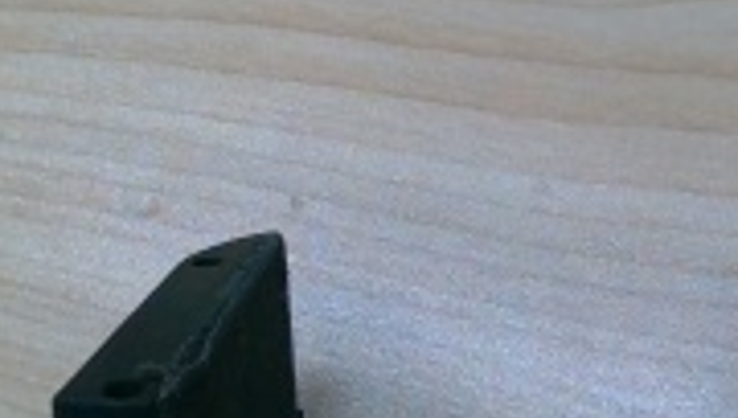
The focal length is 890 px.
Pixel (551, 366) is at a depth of 0.106 metres.
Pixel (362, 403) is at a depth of 0.107 metres.
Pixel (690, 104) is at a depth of 0.126 metres.
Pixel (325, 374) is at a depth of 0.109 metres.
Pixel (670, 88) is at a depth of 0.128 metres.
